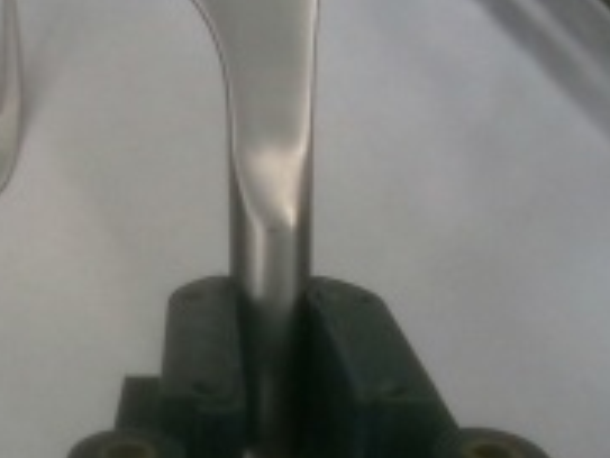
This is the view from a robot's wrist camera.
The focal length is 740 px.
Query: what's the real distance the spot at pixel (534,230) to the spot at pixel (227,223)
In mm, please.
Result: 73 millimetres.
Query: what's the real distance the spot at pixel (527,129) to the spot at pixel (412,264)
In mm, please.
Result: 45 millimetres.
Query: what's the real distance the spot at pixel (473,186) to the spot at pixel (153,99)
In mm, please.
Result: 83 millimetres.
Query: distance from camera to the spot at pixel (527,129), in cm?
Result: 19 centimetres.
